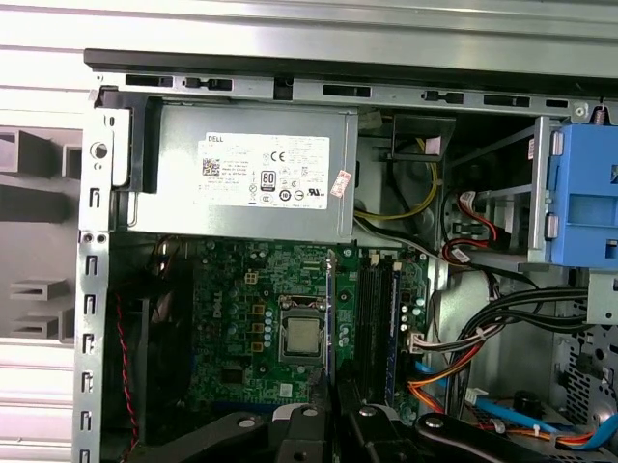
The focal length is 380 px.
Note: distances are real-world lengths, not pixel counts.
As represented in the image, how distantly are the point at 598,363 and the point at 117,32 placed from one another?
554 mm

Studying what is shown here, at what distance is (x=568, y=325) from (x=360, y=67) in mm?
231

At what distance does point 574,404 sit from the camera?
369mm

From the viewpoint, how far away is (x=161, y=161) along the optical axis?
8.86 inches

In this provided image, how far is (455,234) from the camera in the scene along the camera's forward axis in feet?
1.23

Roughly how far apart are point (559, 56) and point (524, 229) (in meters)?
0.18

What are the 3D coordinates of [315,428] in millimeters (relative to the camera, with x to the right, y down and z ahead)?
(2, 52, 102)

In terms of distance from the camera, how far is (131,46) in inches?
14.81

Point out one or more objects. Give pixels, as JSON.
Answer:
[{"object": "narrow blue strip", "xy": [328, 319]}]

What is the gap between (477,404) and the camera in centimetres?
33.9

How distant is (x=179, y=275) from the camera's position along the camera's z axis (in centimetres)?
31.4

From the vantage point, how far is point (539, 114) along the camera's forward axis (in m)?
0.22

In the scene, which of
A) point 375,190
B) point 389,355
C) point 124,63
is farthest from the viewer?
point 375,190

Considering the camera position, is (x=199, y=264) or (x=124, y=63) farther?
(x=199, y=264)

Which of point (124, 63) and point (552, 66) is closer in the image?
point (124, 63)

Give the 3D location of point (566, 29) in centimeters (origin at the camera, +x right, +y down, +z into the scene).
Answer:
(26.1, -20.9, 38.3)

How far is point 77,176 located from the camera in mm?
348

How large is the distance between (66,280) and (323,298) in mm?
256
